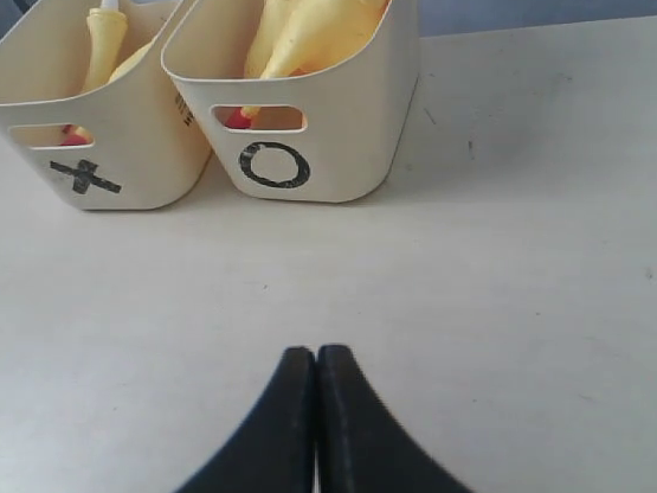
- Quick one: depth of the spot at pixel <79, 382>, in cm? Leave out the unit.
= 46.2
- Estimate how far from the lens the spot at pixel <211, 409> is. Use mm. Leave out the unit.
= 420
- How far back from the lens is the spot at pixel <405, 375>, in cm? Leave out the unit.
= 40.3
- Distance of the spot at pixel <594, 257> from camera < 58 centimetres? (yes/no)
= yes
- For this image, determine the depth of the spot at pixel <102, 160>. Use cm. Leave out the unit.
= 50.8
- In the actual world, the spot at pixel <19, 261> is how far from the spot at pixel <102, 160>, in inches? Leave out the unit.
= 5.9
